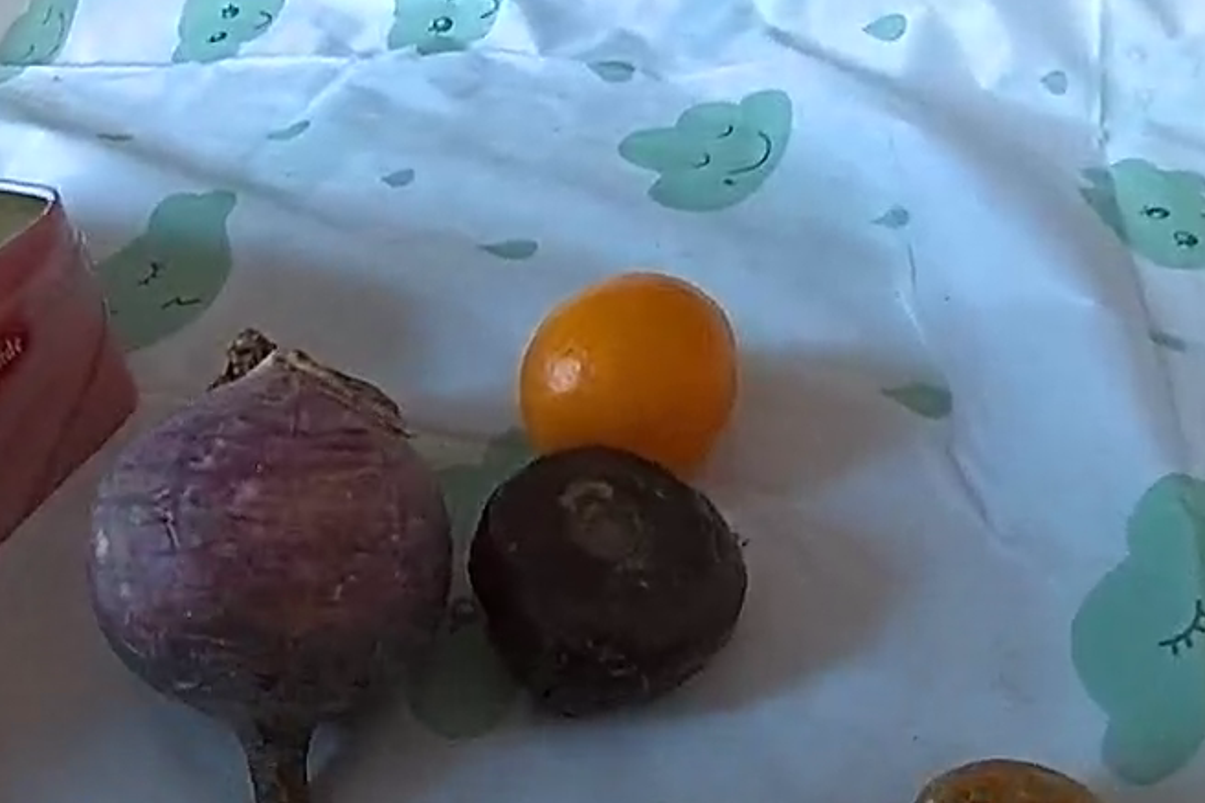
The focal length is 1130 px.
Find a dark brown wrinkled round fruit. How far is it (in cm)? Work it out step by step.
Pixel: (610, 577)
Endpoints: (547, 456), (665, 691)
Apparent size = √((665 − 547)² + (691 − 456)²) = 263 px
Real size ≈ 3.7 cm
Distance = focal length × real size / apparent size = 1130 × 3.7 / 263 = 15.9 cm
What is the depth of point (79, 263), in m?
0.193
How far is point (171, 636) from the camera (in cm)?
13.4
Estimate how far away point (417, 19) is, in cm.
35.3
